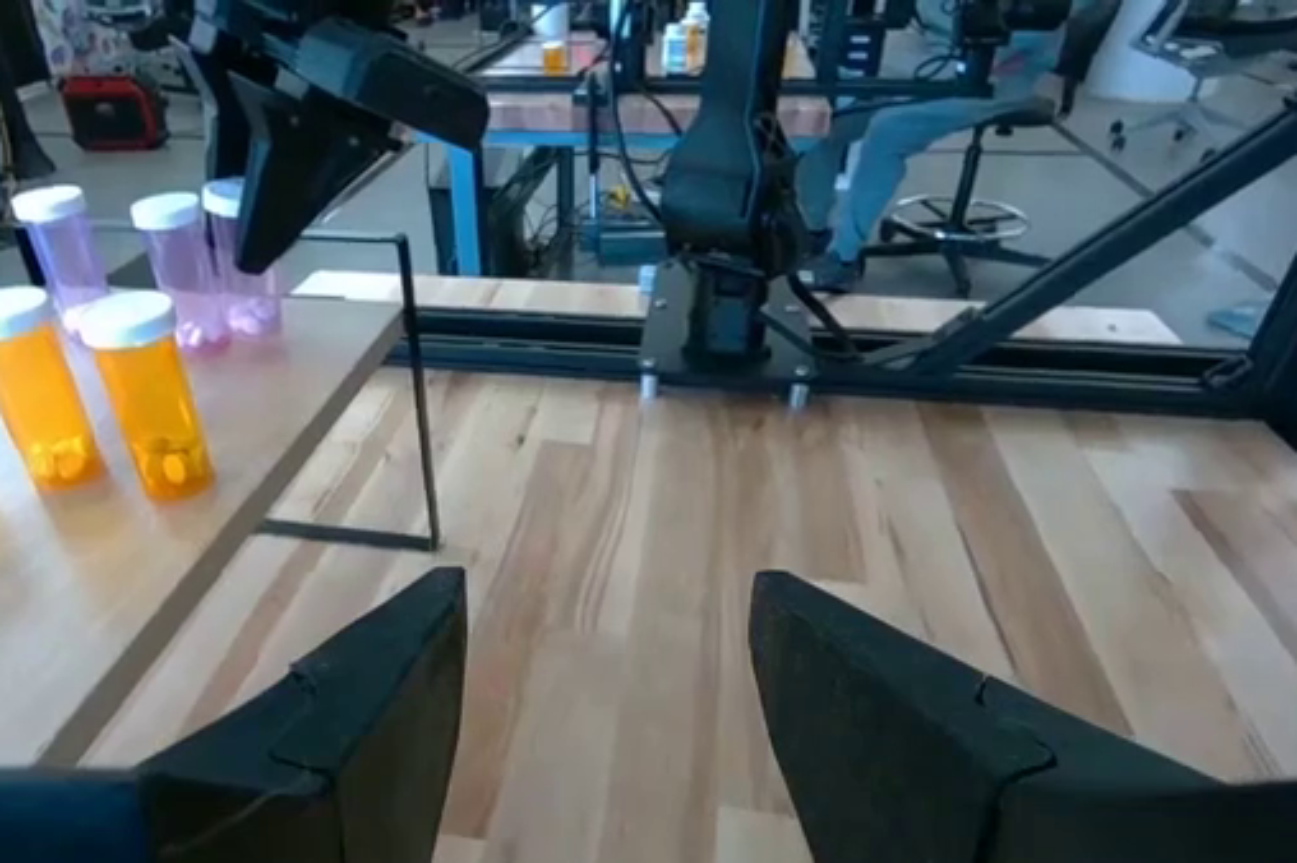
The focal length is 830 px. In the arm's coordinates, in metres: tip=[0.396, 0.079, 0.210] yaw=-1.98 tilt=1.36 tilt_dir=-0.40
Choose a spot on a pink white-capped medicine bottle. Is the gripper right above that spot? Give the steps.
Pink white-capped medicine bottle: pixel (167, 215)
Where the gripper would land: below the image
Offset right in the image: about -0.162 m
Offset up in the image: about 0.244 m
Image right, in the arm's axes = (cos(yaw), sin(yaw)) = (cos(-1.98), sin(-1.98)) = (-0.398, -0.917)
Image up, in the arm's axes = (-sin(yaw), cos(yaw)) = (0.917, -0.398)
Move = offset right * image right + offset up * image up = -0.162 * (-0.398, -0.917) + 0.244 * (0.917, -0.398) = (0.288, 0.051) m
Goal = tip + move = (0.396, 0.079) + (0.288, 0.051) = (0.684, 0.130) m
Length of the move = sqrt(0.288^2 + 0.051^2) = 0.292 m
Lined up (within 0.02 m)? 0.292 >= 0.02, so no
